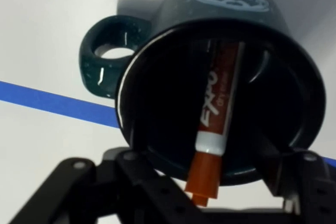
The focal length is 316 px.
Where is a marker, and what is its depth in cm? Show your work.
Location: (219, 97)
Opposite edges: (199, 120), (228, 126)
Span in pixels = √((228 − 199)² + (126 − 120)²) = 30 px
Real span ≈ 1.6 cm
Depth = focal length × real span / span in pixels = 316 × 1.6 / 30 = 16.9 cm
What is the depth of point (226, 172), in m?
0.183
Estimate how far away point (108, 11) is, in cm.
23.4
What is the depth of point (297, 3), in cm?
20.8
